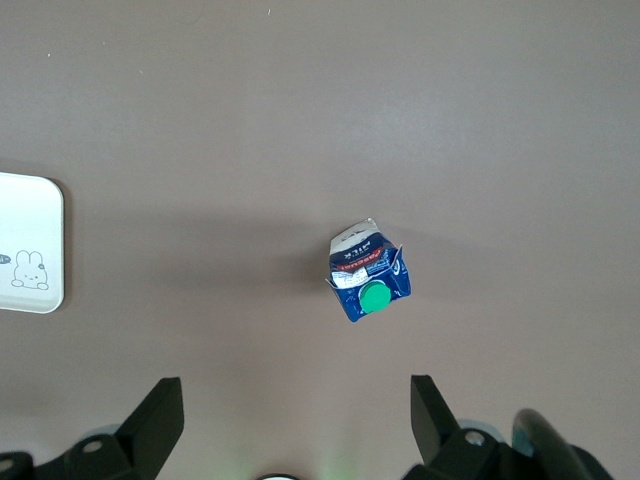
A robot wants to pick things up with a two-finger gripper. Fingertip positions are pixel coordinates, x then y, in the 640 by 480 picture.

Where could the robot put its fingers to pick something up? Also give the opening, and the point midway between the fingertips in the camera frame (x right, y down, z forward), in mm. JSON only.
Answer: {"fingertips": [[331, 293], [411, 272]], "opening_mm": 90, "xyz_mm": [53, 46, 426]}

